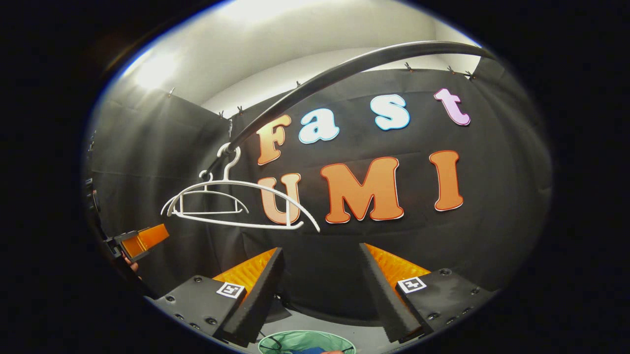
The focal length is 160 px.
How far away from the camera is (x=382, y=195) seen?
0.652 metres

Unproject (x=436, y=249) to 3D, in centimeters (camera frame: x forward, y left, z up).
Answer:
(50.6, -55.4, -36.1)

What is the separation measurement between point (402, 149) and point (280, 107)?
636 mm

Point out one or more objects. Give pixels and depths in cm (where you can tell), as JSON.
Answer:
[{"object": "curved rail", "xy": [345, 64], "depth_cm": 12.1}, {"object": "green hamper", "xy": [295, 340]}]

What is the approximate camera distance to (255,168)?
0.888 metres

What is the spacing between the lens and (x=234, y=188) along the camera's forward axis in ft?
2.609

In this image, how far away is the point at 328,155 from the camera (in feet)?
2.526

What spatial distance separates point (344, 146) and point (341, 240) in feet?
1.693

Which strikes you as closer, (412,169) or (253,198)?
(412,169)

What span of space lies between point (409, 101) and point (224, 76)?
2.232 metres

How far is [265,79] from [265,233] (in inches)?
74.16

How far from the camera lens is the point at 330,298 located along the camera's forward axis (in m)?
0.657

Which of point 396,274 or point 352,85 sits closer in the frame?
point 396,274

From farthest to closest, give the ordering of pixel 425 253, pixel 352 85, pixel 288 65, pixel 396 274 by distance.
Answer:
pixel 288 65 → pixel 352 85 → pixel 425 253 → pixel 396 274

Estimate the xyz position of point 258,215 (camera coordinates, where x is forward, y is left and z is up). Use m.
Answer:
(0.823, 0.333, -0.224)

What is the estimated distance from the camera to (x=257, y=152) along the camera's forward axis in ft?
2.955

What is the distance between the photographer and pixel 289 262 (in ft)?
2.532

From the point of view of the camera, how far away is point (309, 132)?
0.832m
